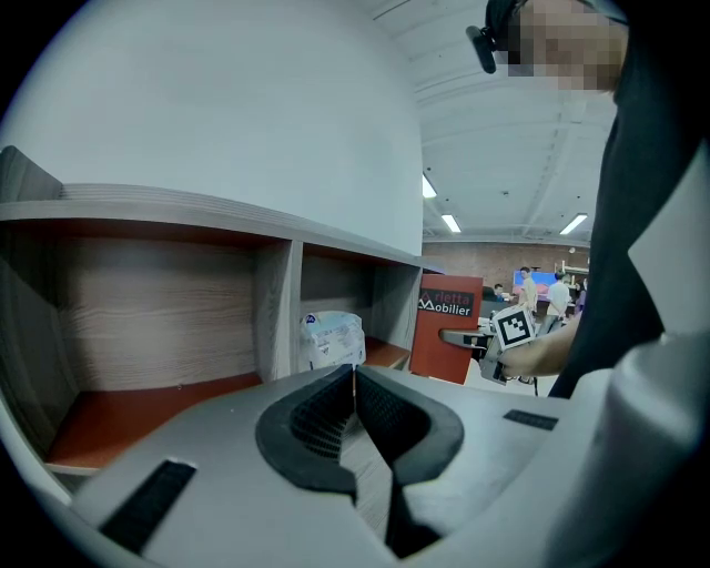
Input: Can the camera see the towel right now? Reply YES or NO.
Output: NO.
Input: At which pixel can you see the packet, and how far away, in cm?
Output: 330,340, 26 cm
